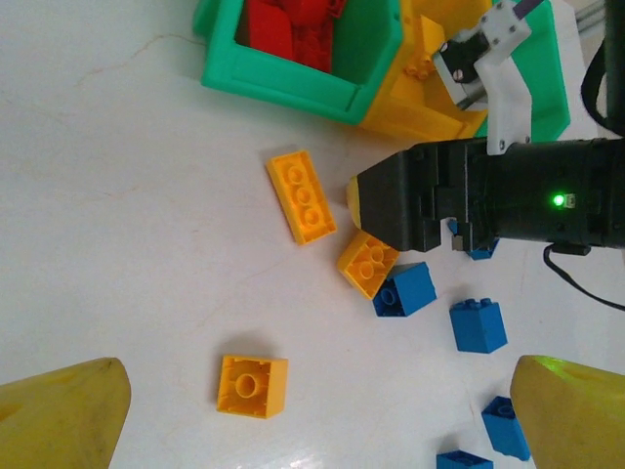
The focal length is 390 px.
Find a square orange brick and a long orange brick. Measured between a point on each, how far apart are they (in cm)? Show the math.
Square orange brick: pixel (253, 386), depth ≈ 22.3 cm
Long orange brick: pixel (303, 195), depth ≈ 27.9 cm
Offset across the image ≈ 12.0 cm
Depth offset = 27.9 - 22.3 = 5.6 cm
Straight-line distance = √(offset across the image² + depth offset²) = √(12.0² + 5.6²) = 13.2 cm
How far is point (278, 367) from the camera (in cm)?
22.6
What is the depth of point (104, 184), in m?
0.21
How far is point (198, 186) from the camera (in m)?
0.24
